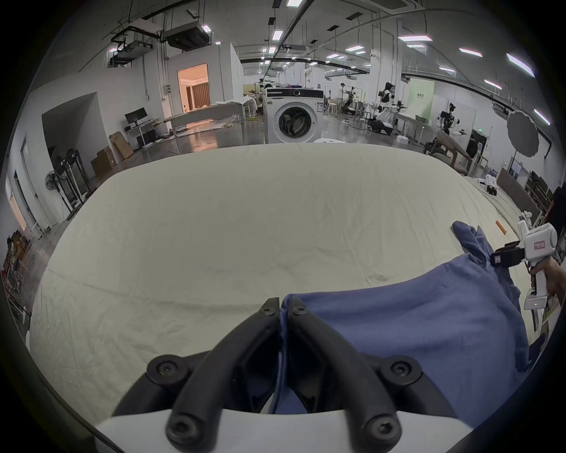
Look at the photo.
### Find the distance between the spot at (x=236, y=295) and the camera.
Approx. 19.4 centimetres

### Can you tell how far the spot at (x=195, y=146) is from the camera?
Approx. 276.7 centimetres

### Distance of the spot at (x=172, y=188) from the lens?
Approx. 39.1 centimetres

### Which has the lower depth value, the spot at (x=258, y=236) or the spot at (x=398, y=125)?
The spot at (x=258, y=236)

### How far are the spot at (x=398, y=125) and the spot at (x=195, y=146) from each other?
Approx. 677.3 centimetres

